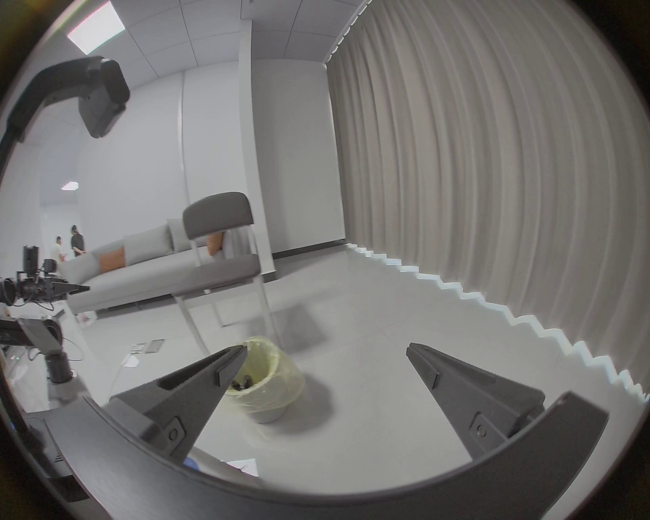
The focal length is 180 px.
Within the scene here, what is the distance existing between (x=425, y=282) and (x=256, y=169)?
1.688 meters

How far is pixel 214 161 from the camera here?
5.767ft

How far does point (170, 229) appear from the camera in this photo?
161.1 cm

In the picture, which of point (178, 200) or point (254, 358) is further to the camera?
point (178, 200)

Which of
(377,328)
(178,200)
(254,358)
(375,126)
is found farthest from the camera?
(178,200)

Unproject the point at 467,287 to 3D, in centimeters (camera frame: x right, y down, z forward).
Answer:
(94.4, 17.5, 96.2)

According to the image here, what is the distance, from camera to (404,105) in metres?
1.066

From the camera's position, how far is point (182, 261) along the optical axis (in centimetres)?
130.0

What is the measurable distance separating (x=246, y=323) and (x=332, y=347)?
0.593 metres

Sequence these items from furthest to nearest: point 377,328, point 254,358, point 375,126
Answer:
point 375,126
point 377,328
point 254,358

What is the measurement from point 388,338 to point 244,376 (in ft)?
2.164

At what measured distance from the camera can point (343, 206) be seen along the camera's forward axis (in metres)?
2.453

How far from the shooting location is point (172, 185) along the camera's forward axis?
1.640 meters

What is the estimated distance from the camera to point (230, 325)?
1.034 metres

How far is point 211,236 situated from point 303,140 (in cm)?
170.8

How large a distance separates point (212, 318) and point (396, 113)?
7.071 ft

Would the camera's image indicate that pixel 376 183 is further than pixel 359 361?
Yes

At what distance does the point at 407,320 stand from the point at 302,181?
2.034m

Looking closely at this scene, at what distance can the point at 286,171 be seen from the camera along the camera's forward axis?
2.082 meters

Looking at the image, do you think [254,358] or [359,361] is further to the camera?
[359,361]

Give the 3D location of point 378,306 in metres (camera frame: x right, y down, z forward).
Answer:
(0.337, 0.289, 1.069)

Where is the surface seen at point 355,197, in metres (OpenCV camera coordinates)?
(0.375, -0.778, 2.078)

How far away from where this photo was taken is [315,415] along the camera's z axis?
0.489 m
